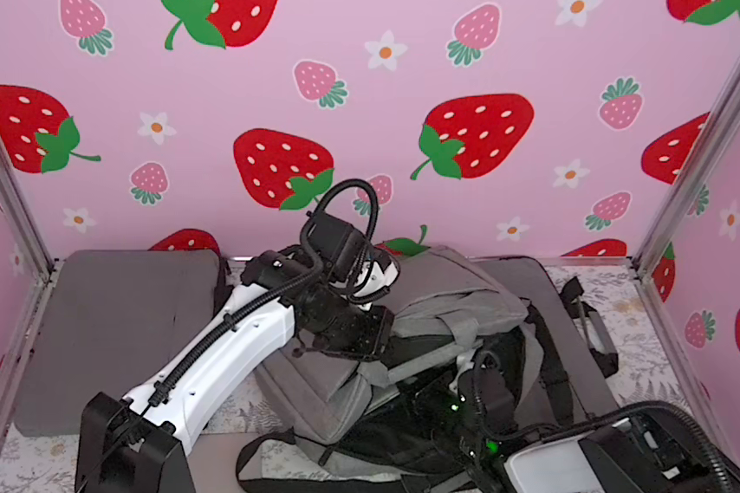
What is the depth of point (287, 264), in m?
0.650
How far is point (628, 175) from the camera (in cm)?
112.7
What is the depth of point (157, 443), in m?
0.506
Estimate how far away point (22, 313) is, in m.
1.224
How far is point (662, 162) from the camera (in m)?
1.107
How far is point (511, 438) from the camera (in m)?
0.789
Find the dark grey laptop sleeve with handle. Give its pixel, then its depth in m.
(562, 376), 0.947 m
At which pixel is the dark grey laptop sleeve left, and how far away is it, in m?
(111, 315), 1.201 m
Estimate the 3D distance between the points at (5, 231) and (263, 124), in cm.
52.2
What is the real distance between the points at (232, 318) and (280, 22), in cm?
55.0
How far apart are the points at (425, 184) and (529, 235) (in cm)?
24.7
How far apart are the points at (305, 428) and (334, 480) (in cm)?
12.5
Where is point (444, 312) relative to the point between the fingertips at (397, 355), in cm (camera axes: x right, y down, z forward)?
6.1, -5.8, -0.9
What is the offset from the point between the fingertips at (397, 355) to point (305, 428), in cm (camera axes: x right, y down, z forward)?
-12.4, 10.2, 2.1
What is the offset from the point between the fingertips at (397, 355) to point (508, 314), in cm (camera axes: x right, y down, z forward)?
15.2, -5.6, 0.9
